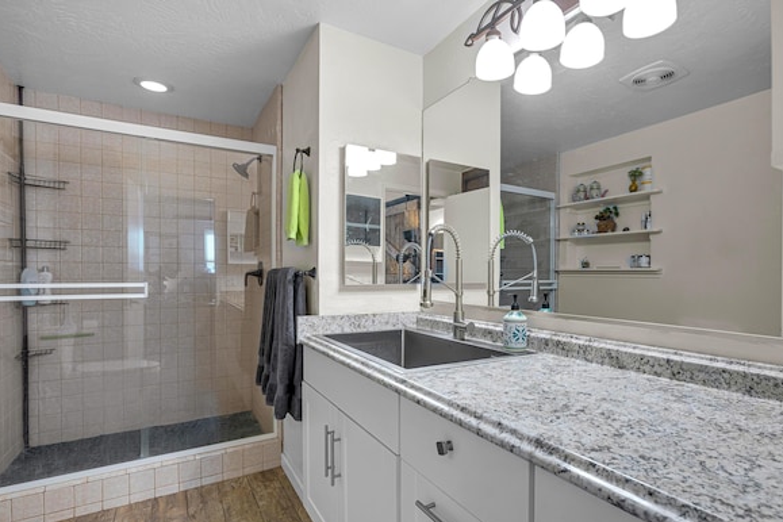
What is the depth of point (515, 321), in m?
1.476
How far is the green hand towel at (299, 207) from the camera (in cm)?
203.3
